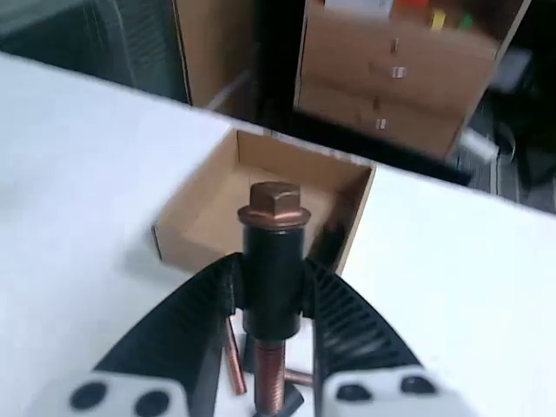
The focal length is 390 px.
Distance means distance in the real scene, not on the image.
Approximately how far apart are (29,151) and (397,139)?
2.969 ft

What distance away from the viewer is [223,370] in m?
0.28

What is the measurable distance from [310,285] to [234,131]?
28.6 centimetres

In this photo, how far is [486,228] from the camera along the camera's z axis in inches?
14.98

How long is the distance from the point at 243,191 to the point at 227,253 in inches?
4.51

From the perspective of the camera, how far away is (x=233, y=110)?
1433 mm

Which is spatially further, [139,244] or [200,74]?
[200,74]

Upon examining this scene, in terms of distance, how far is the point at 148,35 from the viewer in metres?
1.00

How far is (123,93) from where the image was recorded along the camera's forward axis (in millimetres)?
502

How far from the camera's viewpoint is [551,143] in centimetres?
147.8

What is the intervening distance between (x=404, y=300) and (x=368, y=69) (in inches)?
31.19

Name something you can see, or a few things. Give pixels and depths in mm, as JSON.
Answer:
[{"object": "sleeved bolt", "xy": [274, 270], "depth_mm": 119}]

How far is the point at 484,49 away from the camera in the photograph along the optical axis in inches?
33.83

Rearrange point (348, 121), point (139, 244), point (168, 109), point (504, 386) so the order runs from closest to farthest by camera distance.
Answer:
point (504, 386)
point (139, 244)
point (168, 109)
point (348, 121)

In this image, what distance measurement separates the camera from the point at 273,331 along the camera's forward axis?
0.13m

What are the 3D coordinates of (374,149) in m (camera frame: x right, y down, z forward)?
(0.245, -0.128, 0.957)

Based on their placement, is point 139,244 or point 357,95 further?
point 357,95

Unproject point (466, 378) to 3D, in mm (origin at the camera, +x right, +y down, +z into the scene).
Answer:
(139, 127, 286)
